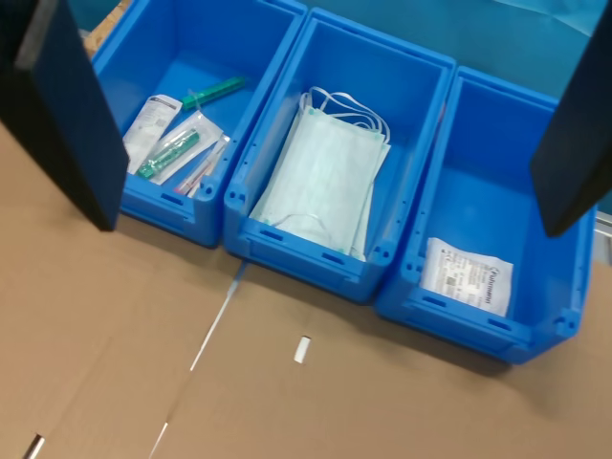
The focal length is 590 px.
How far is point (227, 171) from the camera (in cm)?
49.8
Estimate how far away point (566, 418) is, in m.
0.549
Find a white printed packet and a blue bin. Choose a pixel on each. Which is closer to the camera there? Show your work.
White printed packet: pixel (474, 279), depth ≈ 57.4 cm
Blue bin: pixel (479, 205), depth ≈ 65.4 cm
Compare the depths: 57.4 < 65.4
Answer: white printed packet
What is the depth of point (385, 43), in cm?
57.9
